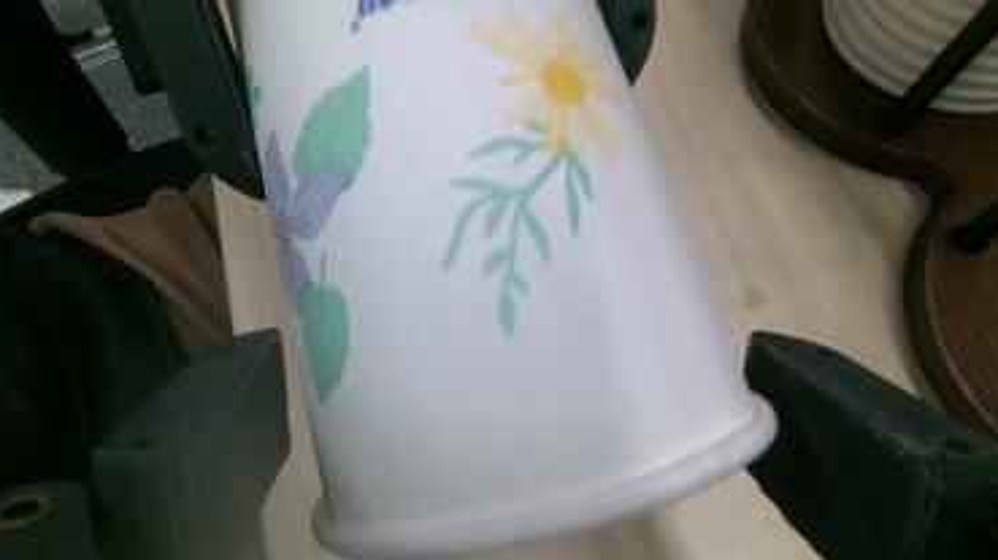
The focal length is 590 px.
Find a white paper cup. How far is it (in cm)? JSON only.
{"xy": [534, 404], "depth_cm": 6.0}
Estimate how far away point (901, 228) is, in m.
0.165
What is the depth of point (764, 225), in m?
0.171
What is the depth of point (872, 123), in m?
0.165
